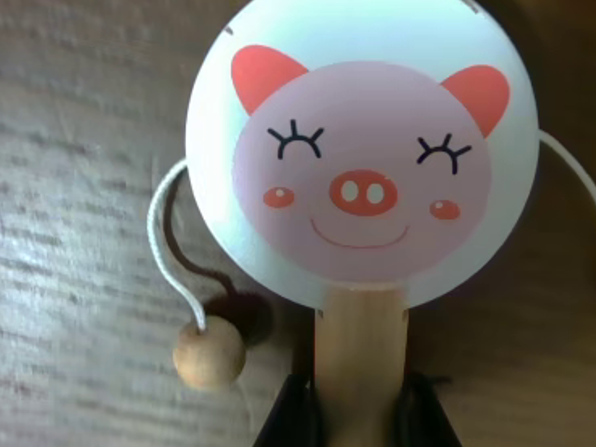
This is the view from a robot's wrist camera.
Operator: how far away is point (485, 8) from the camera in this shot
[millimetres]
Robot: 75 mm
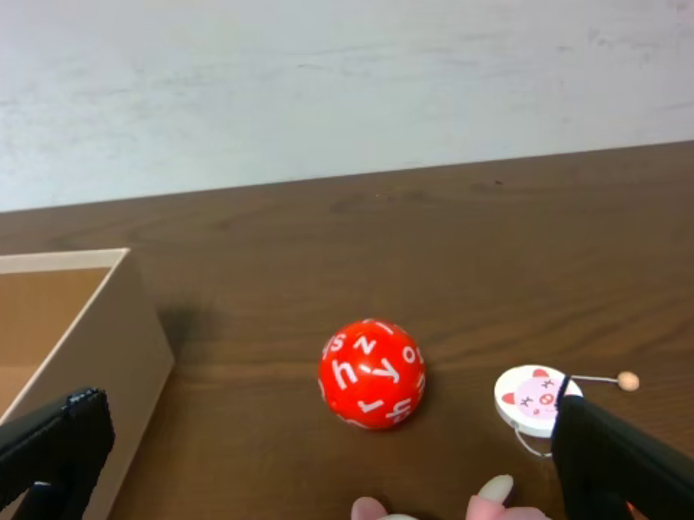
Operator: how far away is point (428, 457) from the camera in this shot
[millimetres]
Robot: 269 mm
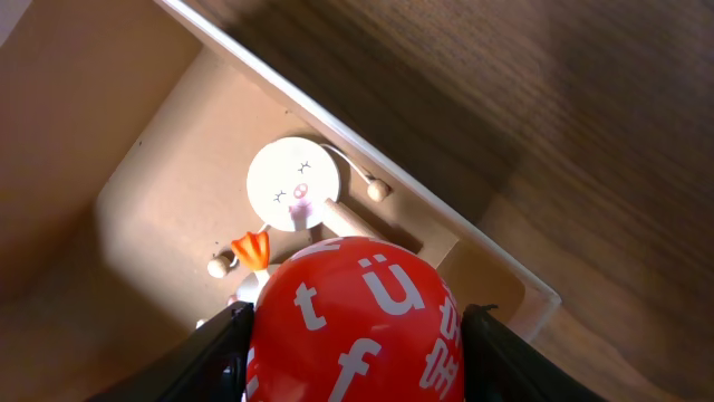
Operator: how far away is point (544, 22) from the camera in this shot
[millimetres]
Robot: 196 mm
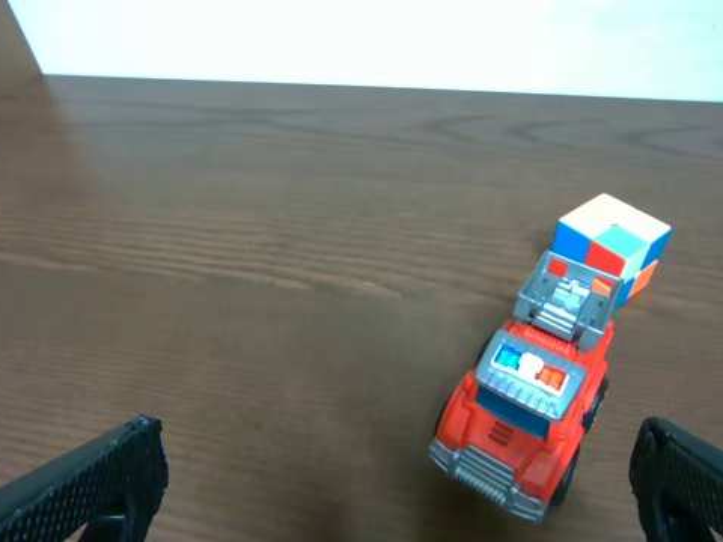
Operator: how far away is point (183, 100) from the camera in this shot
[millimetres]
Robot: 588 mm
